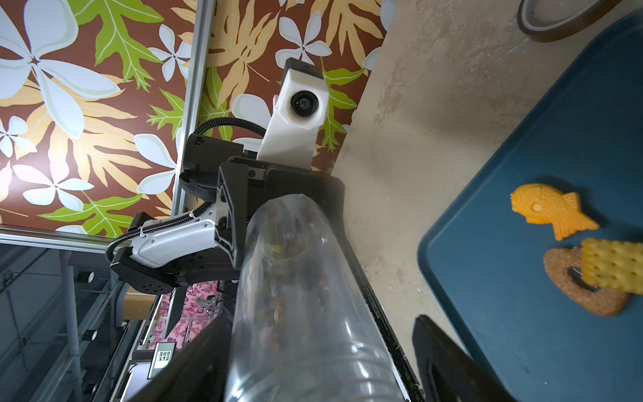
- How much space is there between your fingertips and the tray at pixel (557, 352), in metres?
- 0.239 m
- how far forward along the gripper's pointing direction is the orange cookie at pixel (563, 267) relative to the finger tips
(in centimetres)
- 8.8 cm
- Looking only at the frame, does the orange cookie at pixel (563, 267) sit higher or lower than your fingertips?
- higher
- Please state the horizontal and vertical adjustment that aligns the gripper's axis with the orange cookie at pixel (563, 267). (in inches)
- 8.2 in to the right / 1.8 in down
